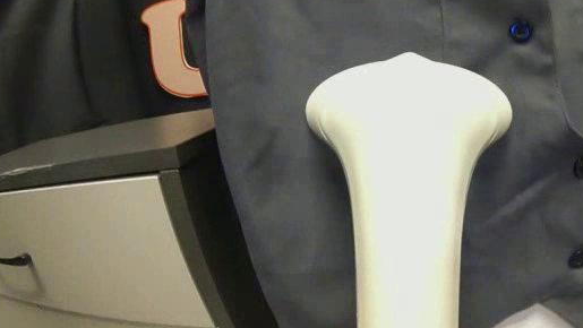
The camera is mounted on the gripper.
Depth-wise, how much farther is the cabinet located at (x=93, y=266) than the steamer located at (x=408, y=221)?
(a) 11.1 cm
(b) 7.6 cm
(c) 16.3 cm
c

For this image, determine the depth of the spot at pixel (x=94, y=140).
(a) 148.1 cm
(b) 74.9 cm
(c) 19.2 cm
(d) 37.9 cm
d

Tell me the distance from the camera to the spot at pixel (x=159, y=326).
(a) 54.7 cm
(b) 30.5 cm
b

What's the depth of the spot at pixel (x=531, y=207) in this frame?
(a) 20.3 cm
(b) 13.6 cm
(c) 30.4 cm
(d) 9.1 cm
a

